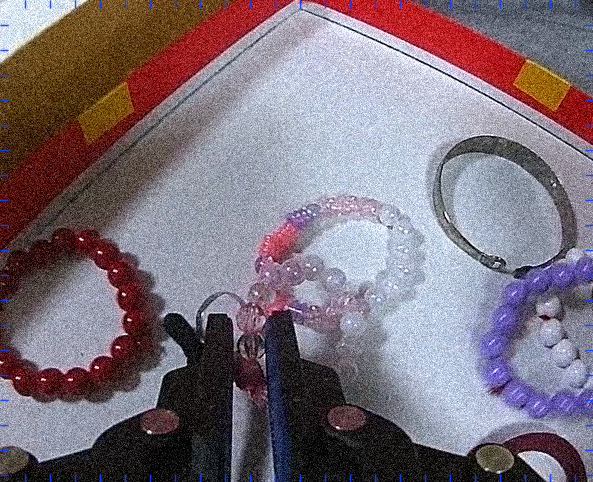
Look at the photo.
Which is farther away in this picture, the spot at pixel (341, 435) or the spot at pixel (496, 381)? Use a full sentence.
Of the two, the spot at pixel (341, 435) and the spot at pixel (496, 381), the farther is the spot at pixel (496, 381).

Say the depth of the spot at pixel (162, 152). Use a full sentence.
The distance from the camera to the spot at pixel (162, 152) comes out to 18.6 centimetres.

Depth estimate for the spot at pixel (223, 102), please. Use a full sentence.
The spot at pixel (223, 102) sits 20.2 centimetres from the camera.

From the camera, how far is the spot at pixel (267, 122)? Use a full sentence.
The distance from the camera to the spot at pixel (267, 122) is 19.8 centimetres.

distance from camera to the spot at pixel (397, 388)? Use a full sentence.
The spot at pixel (397, 388) appears at a camera distance of 14.8 centimetres.

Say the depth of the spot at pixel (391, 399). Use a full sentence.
Seen from the camera, the spot at pixel (391, 399) lies at a depth of 14.6 centimetres.

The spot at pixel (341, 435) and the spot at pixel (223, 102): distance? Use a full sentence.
Taking depth into account, the spot at pixel (341, 435) and the spot at pixel (223, 102) are 15.9 centimetres apart.

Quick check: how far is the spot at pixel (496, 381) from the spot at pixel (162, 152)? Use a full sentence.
The direct distance between the spot at pixel (496, 381) and the spot at pixel (162, 152) works out to 15.0 centimetres.

